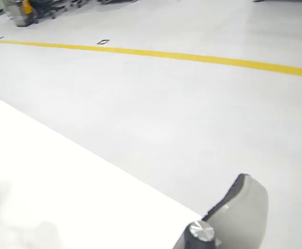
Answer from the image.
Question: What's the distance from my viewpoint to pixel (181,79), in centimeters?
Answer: 173.6 cm

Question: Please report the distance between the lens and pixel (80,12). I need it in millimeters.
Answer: 2937 mm

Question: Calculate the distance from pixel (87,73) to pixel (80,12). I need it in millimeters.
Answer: 1421 mm

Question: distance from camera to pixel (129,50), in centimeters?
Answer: 216.8 cm

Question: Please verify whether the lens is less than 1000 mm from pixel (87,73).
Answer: no

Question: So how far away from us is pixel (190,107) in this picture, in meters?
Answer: 1.489 m

